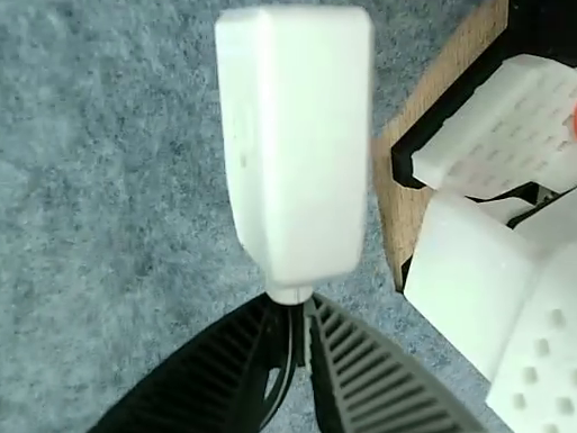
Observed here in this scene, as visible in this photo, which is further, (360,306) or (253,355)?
(360,306)

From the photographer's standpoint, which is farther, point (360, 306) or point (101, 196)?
point (360, 306)

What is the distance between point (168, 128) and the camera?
5.46 inches

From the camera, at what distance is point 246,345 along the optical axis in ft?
0.359

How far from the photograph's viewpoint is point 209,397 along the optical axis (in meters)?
0.094

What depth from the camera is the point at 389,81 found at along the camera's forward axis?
6.17 inches

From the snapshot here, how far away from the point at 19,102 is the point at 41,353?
7.7 centimetres

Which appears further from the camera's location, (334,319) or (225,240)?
(225,240)

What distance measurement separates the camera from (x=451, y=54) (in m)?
0.160

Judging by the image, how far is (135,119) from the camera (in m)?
0.134

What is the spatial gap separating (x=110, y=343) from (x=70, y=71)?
0.085m

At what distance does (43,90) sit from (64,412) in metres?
0.106

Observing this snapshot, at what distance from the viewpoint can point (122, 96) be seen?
13.1 cm

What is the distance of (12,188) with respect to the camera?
133mm

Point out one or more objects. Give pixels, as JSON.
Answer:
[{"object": "white plug", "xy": [294, 140]}, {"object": "cord", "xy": [288, 350]}]

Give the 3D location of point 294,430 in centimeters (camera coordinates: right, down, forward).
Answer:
(0.2, 8.9, 21.3)

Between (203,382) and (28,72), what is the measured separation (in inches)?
3.25

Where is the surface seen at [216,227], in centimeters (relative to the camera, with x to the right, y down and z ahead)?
(-2.2, 0.3, 15.8)
